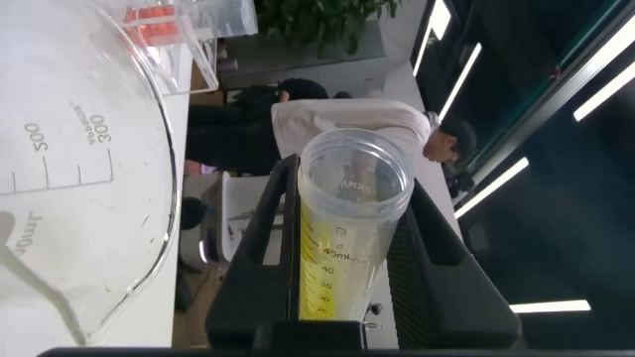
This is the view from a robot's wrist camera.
Query: What's the camera depth reading for the spot at pixel (46,136)? Roughly is fine.
Result: 0.2 metres
Query: Which is the more distant of the spot at pixel (75,211) and the spot at pixel (231,134)?
Options: the spot at pixel (231,134) | the spot at pixel (75,211)
Result: the spot at pixel (231,134)
Query: Guess how far the spot at pixel (218,152) is from the lens.
Options: 1.0 metres | 0.7 metres | 1.5 metres | 2.4 metres
Result: 1.5 metres
Query: dist the spot at pixel (75,211) to the spot at pixel (487,251)?
Options: 5.2 metres | 7.7 metres
Result: 5.2 metres
Query: Need depth of the spot at pixel (216,137) from the camera.
Options: 1.5 metres | 0.8 metres | 0.5 metres | 0.3 metres
Result: 1.5 metres
Query: What is the depth value of the spot at pixel (487,251)?
Options: 0.8 metres | 4.6 metres | 2.6 metres | 1.5 metres
Result: 4.6 metres
Query: Does the spot at pixel (103,150) lie beyond 0.4 metres of the camera?
Options: Yes | No
Result: No
